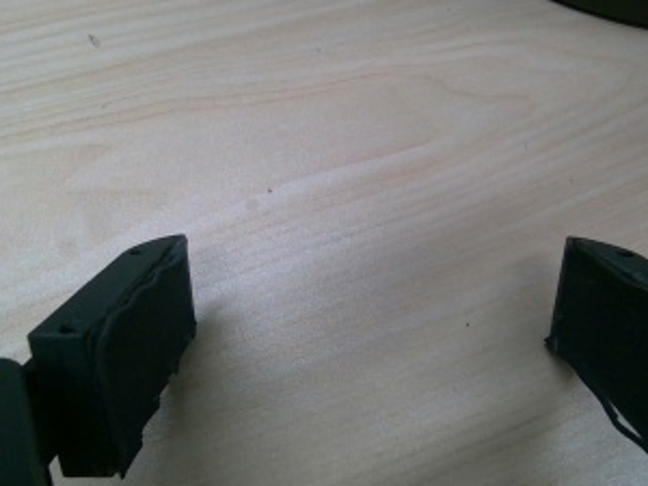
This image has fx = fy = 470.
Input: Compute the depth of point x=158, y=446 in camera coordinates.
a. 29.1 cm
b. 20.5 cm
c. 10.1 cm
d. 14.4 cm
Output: c.
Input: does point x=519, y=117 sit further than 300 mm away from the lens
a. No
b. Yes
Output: a.
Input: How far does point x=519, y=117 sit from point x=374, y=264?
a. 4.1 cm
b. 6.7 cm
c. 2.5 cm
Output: b.
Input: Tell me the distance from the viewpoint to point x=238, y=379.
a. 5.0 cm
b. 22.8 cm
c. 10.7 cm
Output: c.
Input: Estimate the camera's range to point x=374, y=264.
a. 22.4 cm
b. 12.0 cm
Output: b.
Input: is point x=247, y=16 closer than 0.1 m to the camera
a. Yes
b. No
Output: b.
